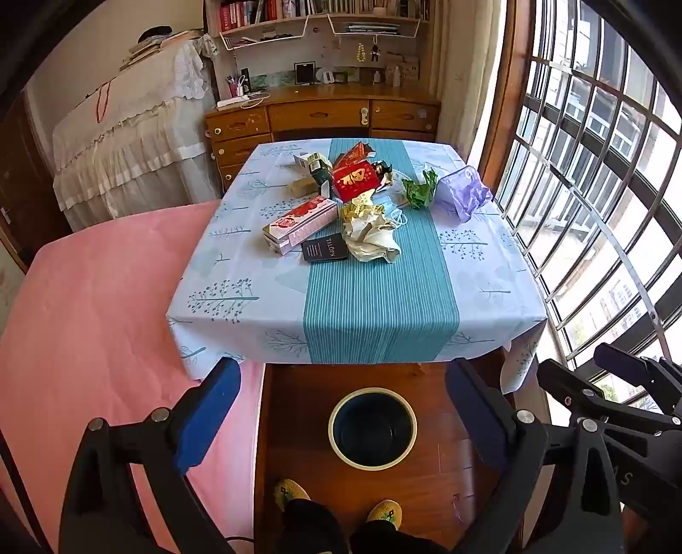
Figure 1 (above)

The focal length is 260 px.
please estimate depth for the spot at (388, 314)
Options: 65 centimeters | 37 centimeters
37 centimeters
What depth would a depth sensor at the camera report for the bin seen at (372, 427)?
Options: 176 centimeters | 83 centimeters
83 centimeters
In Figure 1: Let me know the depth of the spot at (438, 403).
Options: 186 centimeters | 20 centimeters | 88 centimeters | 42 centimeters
88 centimeters
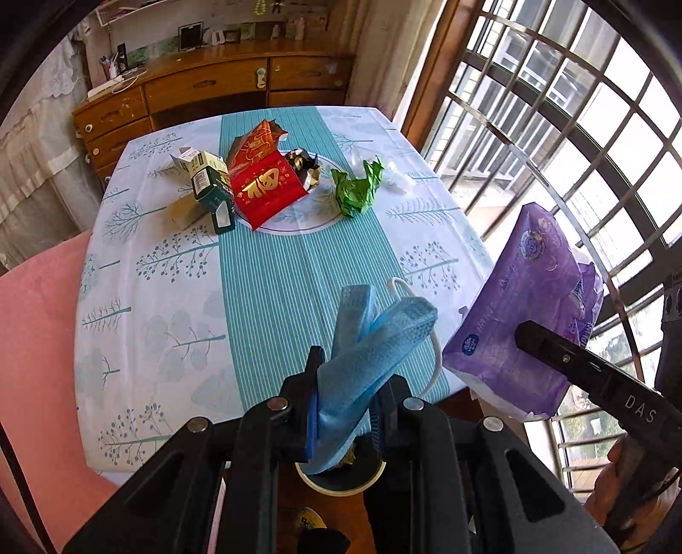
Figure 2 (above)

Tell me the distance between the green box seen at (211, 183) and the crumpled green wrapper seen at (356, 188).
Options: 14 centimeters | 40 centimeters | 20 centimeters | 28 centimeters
20 centimeters
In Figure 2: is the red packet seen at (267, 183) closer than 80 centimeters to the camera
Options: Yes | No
Yes
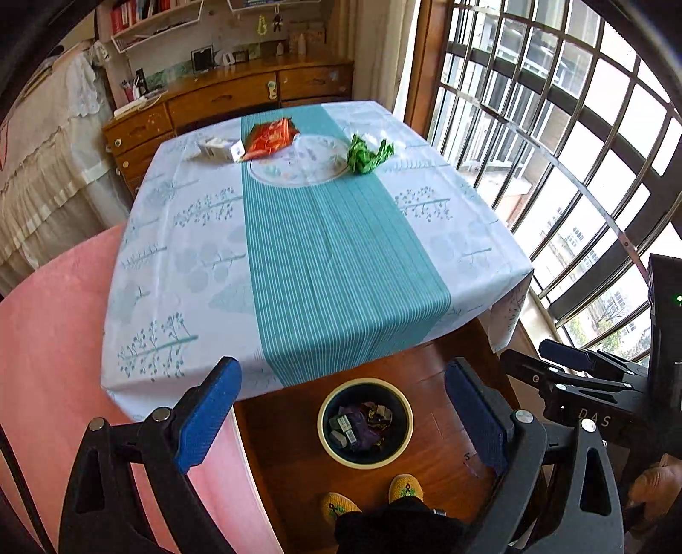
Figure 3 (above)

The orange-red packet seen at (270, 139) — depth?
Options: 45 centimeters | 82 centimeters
45 centimeters
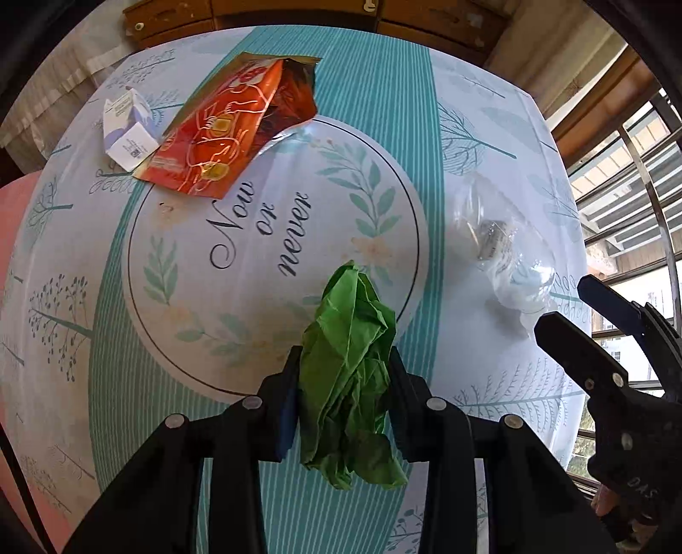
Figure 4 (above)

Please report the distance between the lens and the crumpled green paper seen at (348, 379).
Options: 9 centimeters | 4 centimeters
9 centimeters
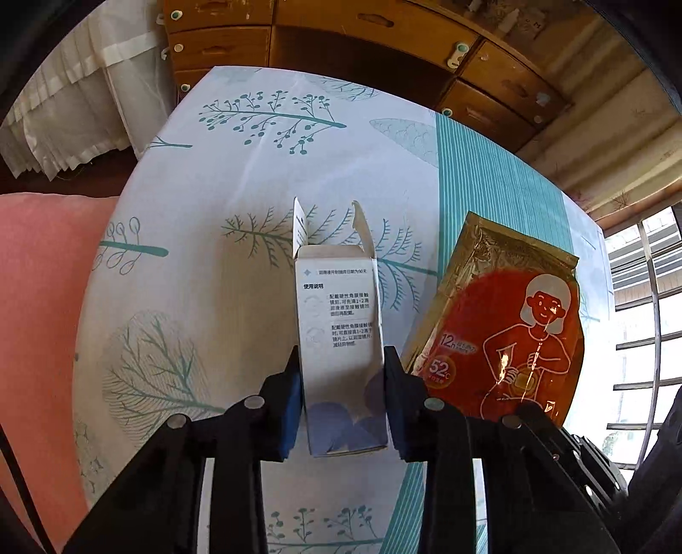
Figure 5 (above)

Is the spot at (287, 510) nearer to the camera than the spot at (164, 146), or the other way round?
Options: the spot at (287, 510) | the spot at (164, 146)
the spot at (287, 510)
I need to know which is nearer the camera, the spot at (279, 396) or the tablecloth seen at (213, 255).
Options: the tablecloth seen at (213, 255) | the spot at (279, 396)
the spot at (279, 396)
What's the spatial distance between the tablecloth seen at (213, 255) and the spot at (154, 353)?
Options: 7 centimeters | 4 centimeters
7 centimeters
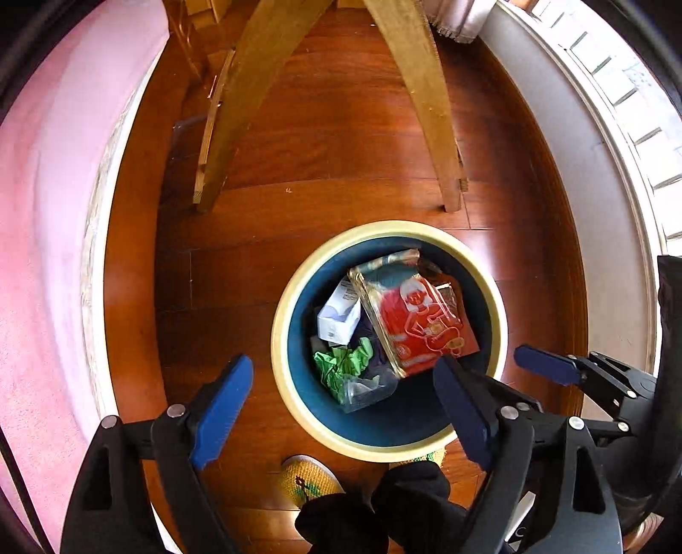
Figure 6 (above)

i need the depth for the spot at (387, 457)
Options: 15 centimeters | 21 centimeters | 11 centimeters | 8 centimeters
21 centimeters
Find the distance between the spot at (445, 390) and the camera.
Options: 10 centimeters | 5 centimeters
10 centimeters
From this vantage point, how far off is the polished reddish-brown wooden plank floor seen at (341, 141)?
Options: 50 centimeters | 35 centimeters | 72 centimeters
50 centimeters
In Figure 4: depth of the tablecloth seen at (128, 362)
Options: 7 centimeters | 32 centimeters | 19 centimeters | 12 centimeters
12 centimeters
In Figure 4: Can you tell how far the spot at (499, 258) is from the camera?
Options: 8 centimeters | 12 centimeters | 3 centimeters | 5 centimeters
12 centimeters
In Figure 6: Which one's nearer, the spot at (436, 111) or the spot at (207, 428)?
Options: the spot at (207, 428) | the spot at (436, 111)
the spot at (207, 428)
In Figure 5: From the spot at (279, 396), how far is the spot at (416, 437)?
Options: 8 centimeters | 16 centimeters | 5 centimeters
5 centimeters
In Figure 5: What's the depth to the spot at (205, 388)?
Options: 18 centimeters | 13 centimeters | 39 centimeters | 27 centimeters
13 centimeters
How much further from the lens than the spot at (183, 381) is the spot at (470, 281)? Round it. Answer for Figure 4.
3 centimeters
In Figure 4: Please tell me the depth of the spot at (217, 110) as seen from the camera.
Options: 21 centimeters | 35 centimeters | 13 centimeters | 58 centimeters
13 centimeters
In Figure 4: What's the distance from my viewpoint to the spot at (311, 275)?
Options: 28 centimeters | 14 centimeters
14 centimeters
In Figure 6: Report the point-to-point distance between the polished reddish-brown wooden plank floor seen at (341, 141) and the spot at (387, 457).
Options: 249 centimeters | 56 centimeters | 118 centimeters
56 centimeters
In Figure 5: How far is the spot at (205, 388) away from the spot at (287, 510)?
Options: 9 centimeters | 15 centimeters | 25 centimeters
9 centimeters
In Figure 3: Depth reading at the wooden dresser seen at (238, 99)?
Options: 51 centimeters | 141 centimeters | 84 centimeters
84 centimeters
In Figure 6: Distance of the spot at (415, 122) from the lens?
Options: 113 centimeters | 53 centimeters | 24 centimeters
53 centimeters
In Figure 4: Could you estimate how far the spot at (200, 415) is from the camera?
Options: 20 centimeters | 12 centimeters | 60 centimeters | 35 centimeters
12 centimeters
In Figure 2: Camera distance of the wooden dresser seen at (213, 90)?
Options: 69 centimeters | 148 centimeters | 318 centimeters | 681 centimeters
69 centimeters
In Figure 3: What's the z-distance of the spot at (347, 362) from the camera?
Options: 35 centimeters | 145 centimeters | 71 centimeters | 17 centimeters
35 centimeters
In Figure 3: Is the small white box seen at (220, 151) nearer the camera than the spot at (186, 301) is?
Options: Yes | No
No
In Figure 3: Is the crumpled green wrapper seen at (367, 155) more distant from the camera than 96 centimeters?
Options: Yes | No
No
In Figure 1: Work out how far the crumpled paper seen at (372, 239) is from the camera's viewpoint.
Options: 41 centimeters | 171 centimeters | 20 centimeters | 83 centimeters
41 centimeters
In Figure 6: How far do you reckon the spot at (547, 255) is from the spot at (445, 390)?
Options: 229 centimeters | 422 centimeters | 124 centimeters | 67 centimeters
67 centimeters
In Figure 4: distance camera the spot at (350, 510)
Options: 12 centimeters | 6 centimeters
12 centimeters
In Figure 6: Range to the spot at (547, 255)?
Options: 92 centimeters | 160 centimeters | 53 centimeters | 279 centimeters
53 centimeters
